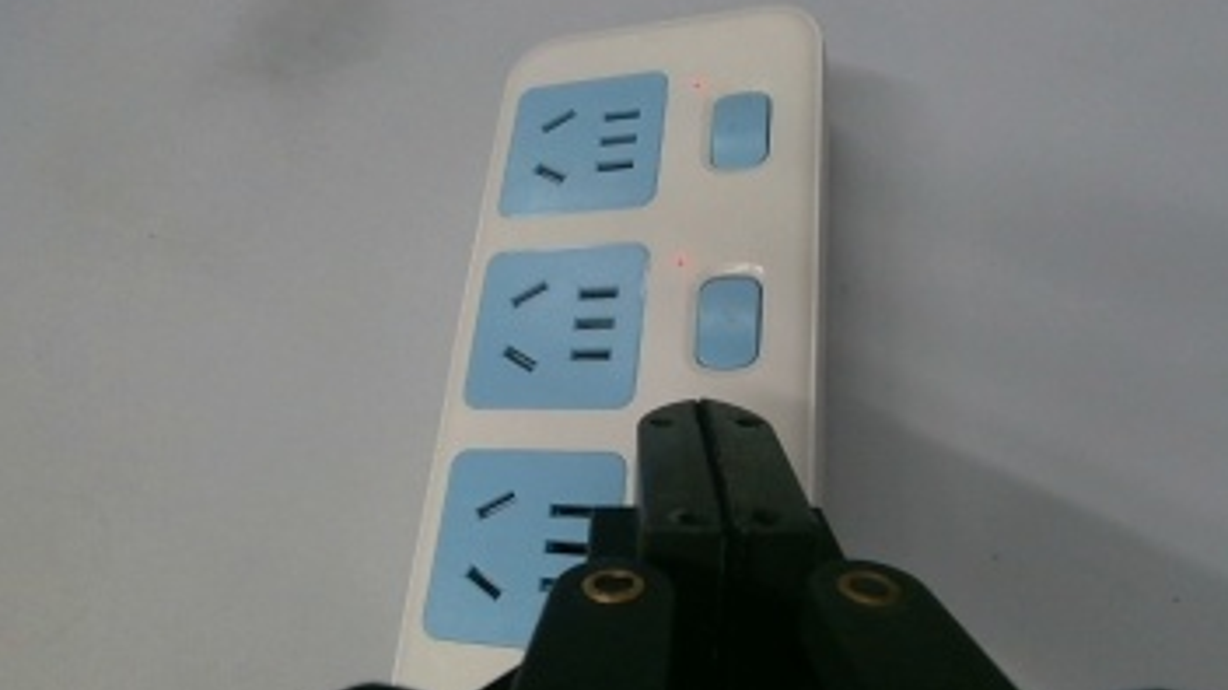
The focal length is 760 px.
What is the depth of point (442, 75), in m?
0.219
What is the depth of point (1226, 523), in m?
0.129
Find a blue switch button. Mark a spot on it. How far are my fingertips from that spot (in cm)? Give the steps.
Where the fingertips would meet: at (678, 450), depth ~ 11.2 cm
Blue switch button: at (729, 302), depth ~ 13.7 cm
Ahead = object depth - fingertip depth = 13.7 - 11.2 = 2.5 cm
Right of the fingertips ~ 1.1 cm
Down from the fingertips ~ -2.5 cm
Straight-line distance = sqrt(ahead**2 + right**2 + down**2) = sqrt(2.5**2 + 1.1**2 + (-2.5)**2) = 3.7 cm
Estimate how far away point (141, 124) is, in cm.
25.3
